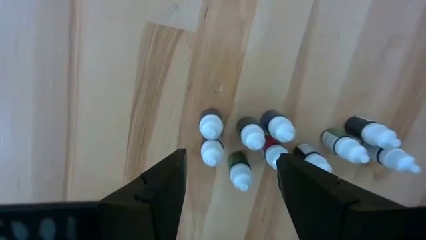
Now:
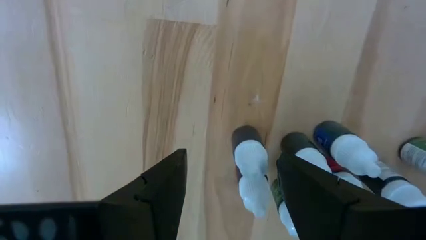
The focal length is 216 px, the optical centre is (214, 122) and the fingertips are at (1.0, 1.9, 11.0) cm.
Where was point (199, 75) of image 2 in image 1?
[180, 67]
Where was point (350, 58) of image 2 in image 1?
[287, 67]
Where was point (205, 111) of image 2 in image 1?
[182, 94]
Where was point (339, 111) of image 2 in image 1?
[279, 104]
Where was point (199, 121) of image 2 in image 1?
[177, 101]
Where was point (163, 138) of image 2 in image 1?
[147, 113]
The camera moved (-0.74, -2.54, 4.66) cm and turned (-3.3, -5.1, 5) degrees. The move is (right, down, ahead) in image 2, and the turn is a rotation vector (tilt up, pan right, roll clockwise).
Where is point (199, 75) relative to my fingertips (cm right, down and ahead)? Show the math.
Match in image 1: (180, 67)
Lens distortion: small
With the camera's turn undone = (180, 67) rotated by (3.3, 5.1, -5) degrees = (194, 57)
Shift in y = 57 - 75 = -18 px
Pixels from centre = 57 - 122 = -65 px
Depth = (focal length × move down - pixels from centre × move ahead) / shift = (216 × (-2.54) - (-65) × 4.66) / (-18) = (-548.64 - (-302.9)) / (-18) = -245.74 / (-18) = 13.7 cm
Right of the camera = (x - centre x) × depth / focal length = (199 - 214) × 13.7 / 216 = -1.0 cm
Down from the camera = (y - centre y) × depth / focal length = (75 - 122) × 13.7 / 216 = -3.0 cm
From the fingertips = (right, down, depth) - fingertips = (-1.0, -3.0, 13.7) - (1.0, 1.9, 11.0) = (-2.0, -4.9, 2.7) cm
Between the fingers? no
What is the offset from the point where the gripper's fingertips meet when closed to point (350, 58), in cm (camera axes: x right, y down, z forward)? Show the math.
Match in image 1: (287, 67)
Lens distortion: small
With the camera's turn undone = (287, 67) rotated by (3.3, 5.1, -5) degrees = (305, 44)
Shift in x = 305 - 350 = -45 px
Pixels from centre = 305 - 214 = 91 px
Depth = (focal length × move right - pixels from centre × move ahead) / shift = (216 × (-0.74) - 91 × 4.66) / (-45) = (-159.84 - 424.06) / (-45) = -583.9 / (-45) = 13.0 cm
Right of the camera = (x - centre x) × depth / focal length = (350 - 214) × 13.0 / 216 = 8.2 cm
Down from the camera = (y - centre y) × depth / focal length = (58 - 122) × 13.0 / 216 = -3.9 cm
From the fingertips = (right, down, depth) - fingertips = (8.2, -3.9, 13.0) - (1.0, 1.9, 11.0) = (7.2, -5.8, 2.0) cm
Between the fingers? no
